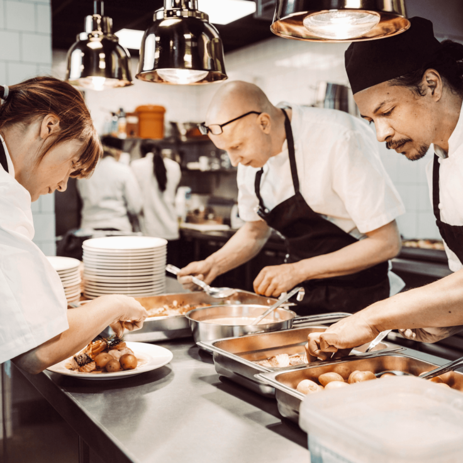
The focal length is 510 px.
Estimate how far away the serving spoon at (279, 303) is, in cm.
180.1
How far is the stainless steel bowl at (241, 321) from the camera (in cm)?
165.4
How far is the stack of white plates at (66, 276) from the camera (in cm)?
217.6
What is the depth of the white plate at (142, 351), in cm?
143.6
